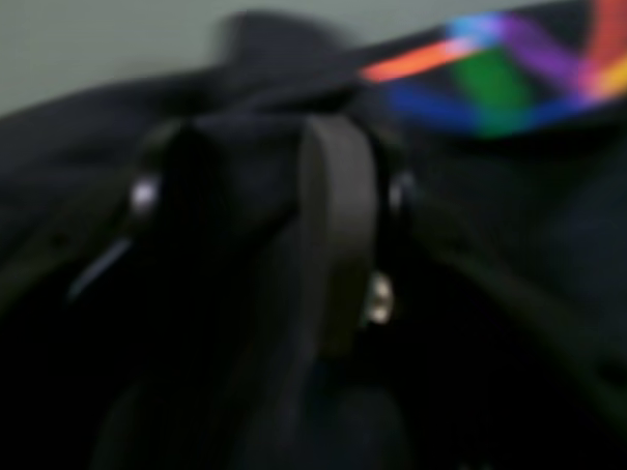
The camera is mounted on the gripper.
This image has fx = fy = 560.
Please tell me the depth of point (134, 62) as seen from the camera. Answer in cm. Just the number.
Answer:
12.5
Say the depth of point (449, 142). Answer in cm. Just the number.
Answer:
13.7
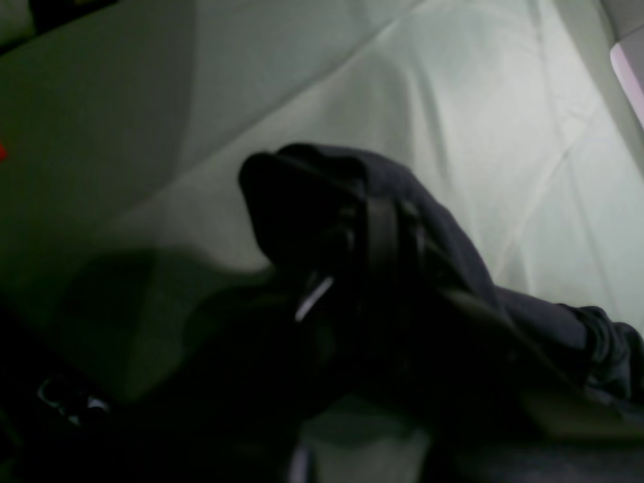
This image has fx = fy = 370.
Please tell me the depth of point (604, 170) as seen from the camera. Answer in cm. Just the number.
Answer:
45.1
Say the depth of point (96, 35). Answer in cm. Just the number.
Answer:
23.9
